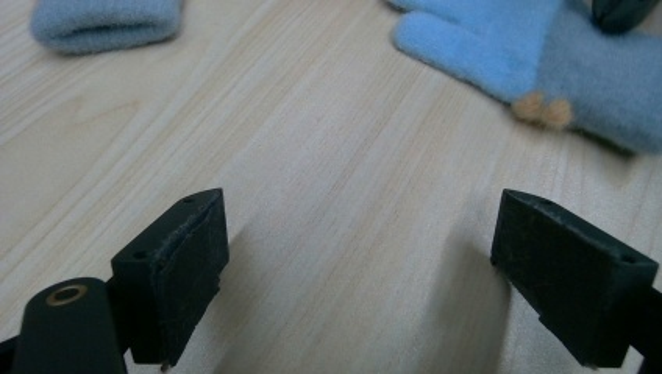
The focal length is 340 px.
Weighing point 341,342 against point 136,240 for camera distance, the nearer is point 136,240.
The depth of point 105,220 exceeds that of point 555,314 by 4 cm.
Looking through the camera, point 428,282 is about 10 cm away.
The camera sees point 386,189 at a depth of 12 cm.
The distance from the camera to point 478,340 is 9 cm.
